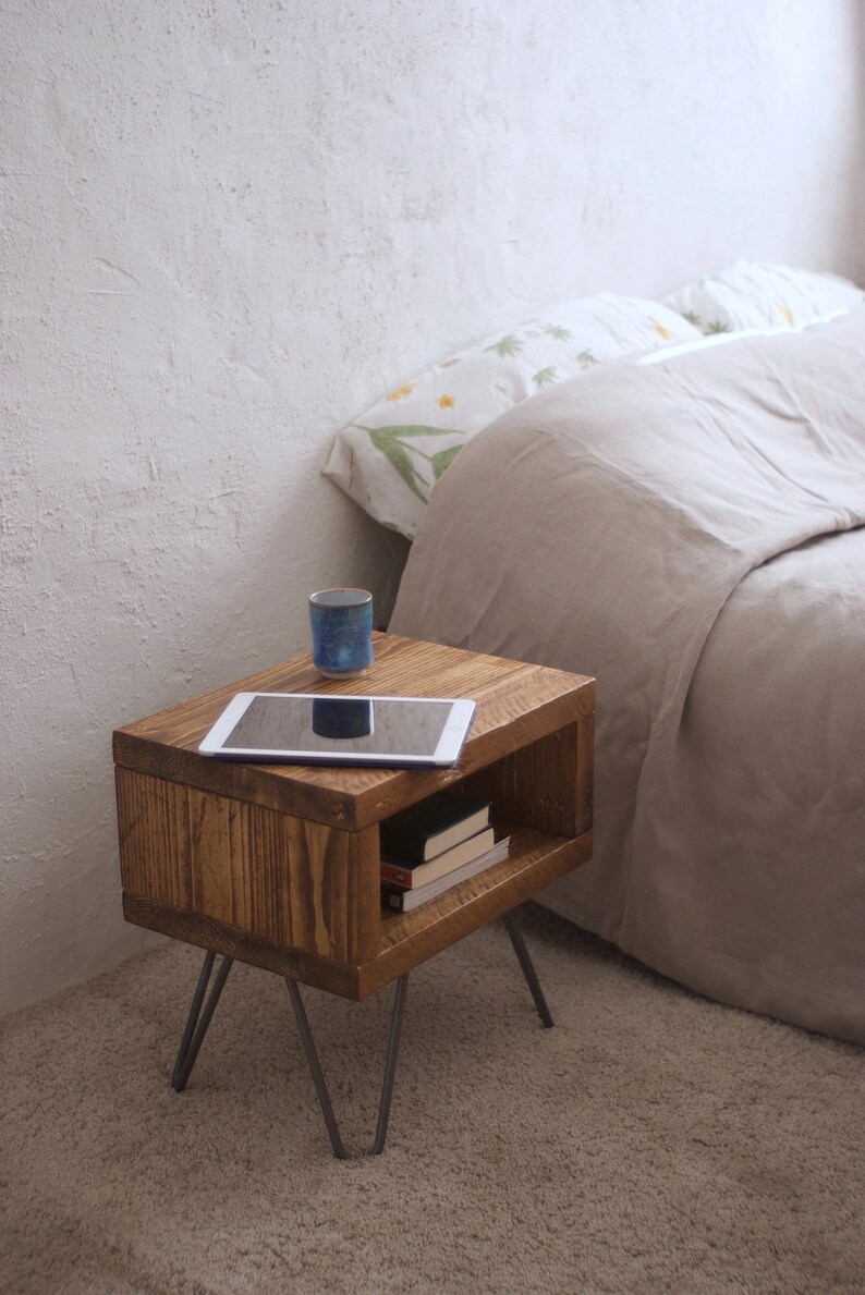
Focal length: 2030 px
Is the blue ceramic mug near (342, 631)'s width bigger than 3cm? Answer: yes
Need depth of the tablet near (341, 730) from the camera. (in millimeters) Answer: 1831mm
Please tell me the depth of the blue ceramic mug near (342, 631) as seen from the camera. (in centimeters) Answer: 194.1cm
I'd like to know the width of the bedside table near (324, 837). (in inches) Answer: 17.7in
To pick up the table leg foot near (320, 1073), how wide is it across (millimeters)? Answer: 78mm
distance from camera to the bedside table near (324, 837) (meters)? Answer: 1.751m
